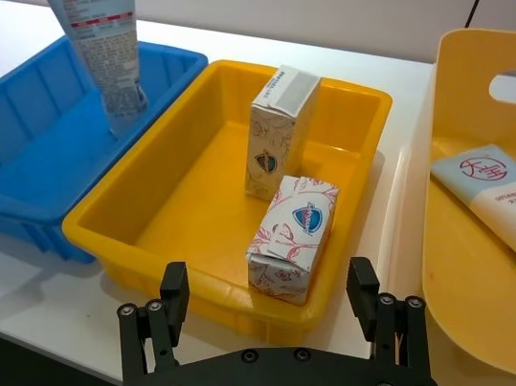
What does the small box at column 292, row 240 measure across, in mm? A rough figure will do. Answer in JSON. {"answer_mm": 34}
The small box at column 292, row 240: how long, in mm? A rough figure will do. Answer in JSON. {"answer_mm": 69}
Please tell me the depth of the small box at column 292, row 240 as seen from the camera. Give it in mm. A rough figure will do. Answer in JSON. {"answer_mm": 191}
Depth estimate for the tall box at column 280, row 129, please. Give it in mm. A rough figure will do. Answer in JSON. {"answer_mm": 270}
